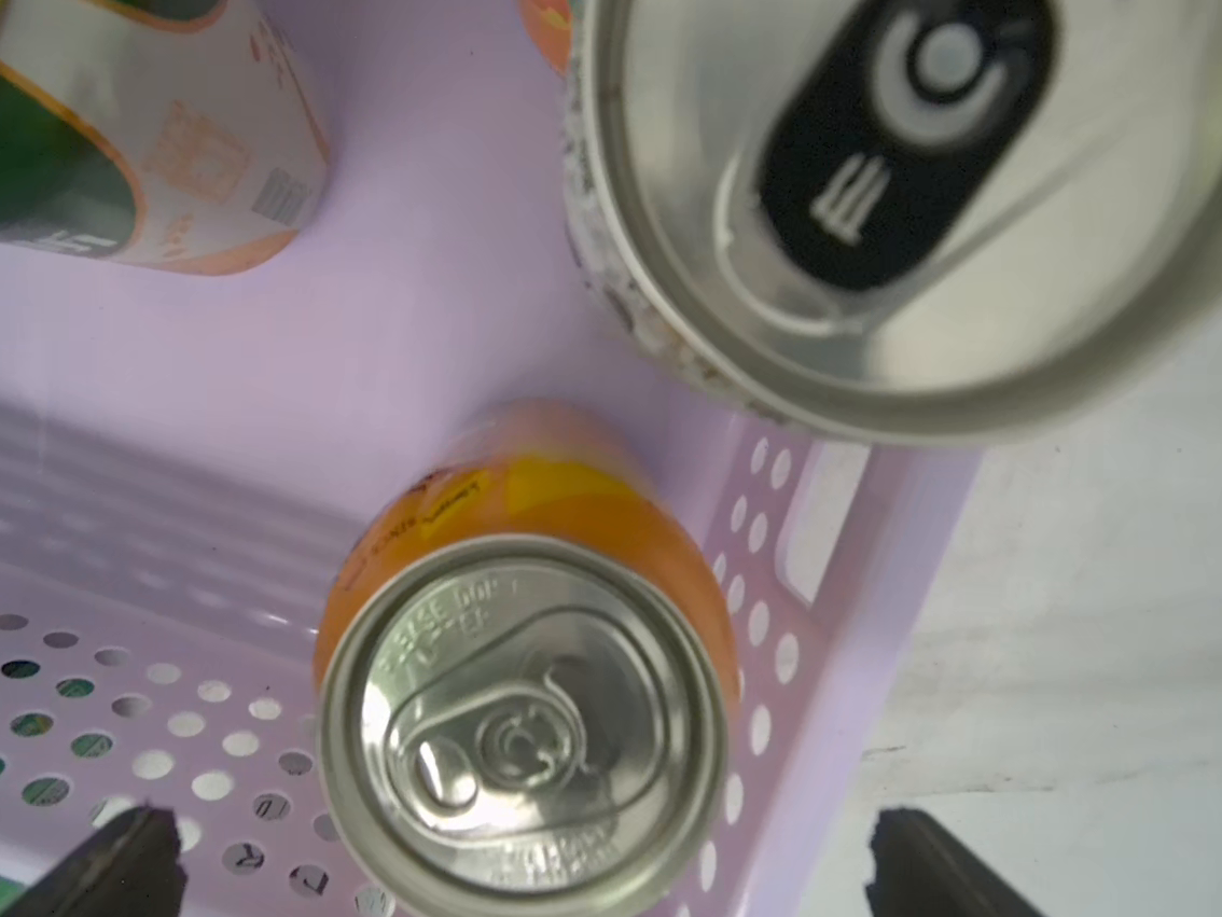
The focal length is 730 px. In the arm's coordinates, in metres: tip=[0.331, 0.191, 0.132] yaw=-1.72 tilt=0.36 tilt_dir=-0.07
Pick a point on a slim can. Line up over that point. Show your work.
Slim can: at (526, 662)
Where the gripper would land: (530, 836)
Error right in the image ≈ -0.001 m
Error up in the image ≈ 0.023 m
Image right, in the arm's axes = (cos(yaw), sin(yaw)) = (cos(-1.72), sin(-1.72)) = (-0.149, -0.989)
Image up, in the arm's axes = (-sin(yaw), cos(yaw)) = (0.989, -0.149)
Move = error right × image right + error up × image up = -0.001 × (-0.149, -0.989) + 0.023 × (0.989, -0.149) = (0.023, -0.002) m
Target = tip + move = (0.331, 0.191) + (0.023, -0.002) = (0.354, 0.189) m
Distance to move = √(0.023² + (-0.002)²) = 0.023 m
Lined up before moving (within 0.02 m)? 0.023 ≥ 0.02, so no
